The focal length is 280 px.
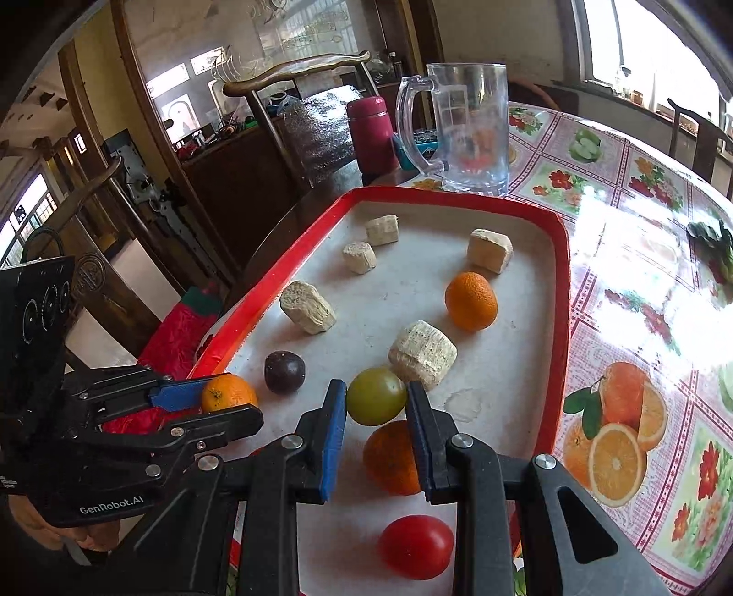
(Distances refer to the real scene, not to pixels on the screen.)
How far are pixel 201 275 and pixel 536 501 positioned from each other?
4.186 feet

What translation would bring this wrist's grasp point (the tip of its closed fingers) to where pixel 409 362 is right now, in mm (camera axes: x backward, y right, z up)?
(-6, 16, 14)

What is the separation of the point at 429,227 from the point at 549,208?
14.2 cm

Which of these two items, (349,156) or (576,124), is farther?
(349,156)

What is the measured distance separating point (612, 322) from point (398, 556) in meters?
0.197

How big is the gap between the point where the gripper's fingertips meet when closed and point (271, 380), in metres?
0.068

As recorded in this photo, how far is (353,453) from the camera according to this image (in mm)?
139

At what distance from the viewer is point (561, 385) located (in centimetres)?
11.1

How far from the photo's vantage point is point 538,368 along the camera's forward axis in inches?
5.57

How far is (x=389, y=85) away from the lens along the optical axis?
105.2 cm

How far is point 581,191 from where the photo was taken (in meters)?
0.247

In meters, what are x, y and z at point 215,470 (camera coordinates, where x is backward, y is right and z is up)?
(-0.062, -0.045, -0.044)

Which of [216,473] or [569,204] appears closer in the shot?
[216,473]

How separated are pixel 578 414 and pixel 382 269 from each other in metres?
0.176

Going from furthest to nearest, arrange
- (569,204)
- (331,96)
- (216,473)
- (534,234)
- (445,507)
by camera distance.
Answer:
1. (331,96)
2. (569,204)
3. (534,234)
4. (445,507)
5. (216,473)

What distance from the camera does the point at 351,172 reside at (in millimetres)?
469

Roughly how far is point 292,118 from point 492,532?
723mm

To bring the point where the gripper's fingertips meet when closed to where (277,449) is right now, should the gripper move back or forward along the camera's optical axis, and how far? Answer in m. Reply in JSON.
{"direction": "back", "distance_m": 0.055}

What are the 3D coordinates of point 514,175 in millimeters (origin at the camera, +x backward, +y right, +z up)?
(-293, 178, 177)

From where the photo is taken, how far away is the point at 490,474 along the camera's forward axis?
0.206ft

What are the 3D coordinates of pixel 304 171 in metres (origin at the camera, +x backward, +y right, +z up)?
(-0.612, -0.168, 0.351)

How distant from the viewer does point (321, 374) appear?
0.573 ft

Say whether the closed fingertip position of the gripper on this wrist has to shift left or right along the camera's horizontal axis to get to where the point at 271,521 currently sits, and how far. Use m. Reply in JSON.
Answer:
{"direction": "left", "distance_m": 0.024}

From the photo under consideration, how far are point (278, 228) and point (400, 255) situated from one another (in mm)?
235

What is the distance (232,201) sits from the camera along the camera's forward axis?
37.54 inches

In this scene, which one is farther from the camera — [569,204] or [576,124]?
[576,124]

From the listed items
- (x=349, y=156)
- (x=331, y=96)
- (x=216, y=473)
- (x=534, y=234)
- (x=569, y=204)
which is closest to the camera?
(x=216, y=473)
